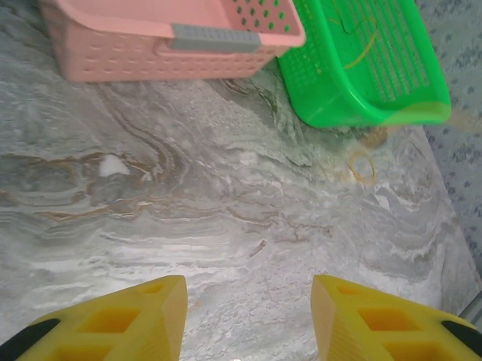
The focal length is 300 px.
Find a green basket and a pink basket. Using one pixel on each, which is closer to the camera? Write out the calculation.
Green basket: pixel (365, 69), depth ≈ 48.3 cm
Pink basket: pixel (108, 40), depth ≈ 18.8 cm
Compare the depths: 18.8 < 48.3
Closer: pink basket
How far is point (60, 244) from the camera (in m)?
0.20
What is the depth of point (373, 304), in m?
0.07
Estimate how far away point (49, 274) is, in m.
0.19
